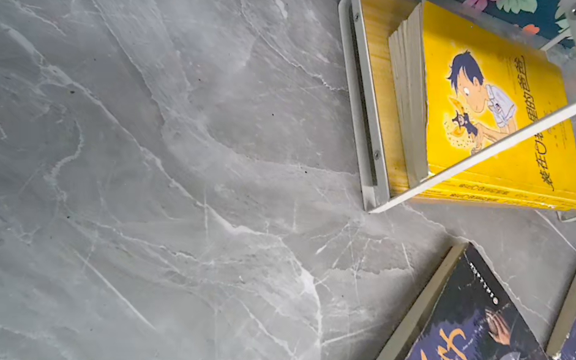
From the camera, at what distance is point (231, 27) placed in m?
0.35

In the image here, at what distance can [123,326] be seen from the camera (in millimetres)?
253

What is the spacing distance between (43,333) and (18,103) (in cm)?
13.1

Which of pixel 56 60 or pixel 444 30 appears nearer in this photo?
pixel 56 60

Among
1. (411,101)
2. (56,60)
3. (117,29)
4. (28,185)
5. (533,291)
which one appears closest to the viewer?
(28,185)

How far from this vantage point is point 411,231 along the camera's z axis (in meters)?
0.36

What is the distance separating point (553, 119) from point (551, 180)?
213mm

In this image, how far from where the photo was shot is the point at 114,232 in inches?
10.52

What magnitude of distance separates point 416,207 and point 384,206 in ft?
0.20

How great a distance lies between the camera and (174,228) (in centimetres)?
28.3

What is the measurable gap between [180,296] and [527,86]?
14.32 inches

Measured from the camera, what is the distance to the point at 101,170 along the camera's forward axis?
27.6 cm

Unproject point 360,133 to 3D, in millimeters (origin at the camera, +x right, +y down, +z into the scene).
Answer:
(67, -39, 370)

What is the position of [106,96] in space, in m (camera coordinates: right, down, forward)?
(-0.121, -0.053, 0.293)

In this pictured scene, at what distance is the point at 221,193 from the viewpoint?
303 mm

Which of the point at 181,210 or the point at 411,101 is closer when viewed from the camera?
the point at 181,210

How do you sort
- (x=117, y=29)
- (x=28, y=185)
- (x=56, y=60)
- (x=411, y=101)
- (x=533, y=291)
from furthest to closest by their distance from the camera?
1. (x=533, y=291)
2. (x=411, y=101)
3. (x=117, y=29)
4. (x=56, y=60)
5. (x=28, y=185)

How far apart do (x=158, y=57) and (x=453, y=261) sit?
28.5 cm

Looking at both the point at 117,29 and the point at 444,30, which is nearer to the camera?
the point at 117,29

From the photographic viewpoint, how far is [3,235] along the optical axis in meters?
0.24

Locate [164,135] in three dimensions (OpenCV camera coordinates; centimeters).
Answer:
(-8.5, -2.9, 30.0)

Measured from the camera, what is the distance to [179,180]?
294 millimetres

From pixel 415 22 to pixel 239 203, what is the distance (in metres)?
0.20
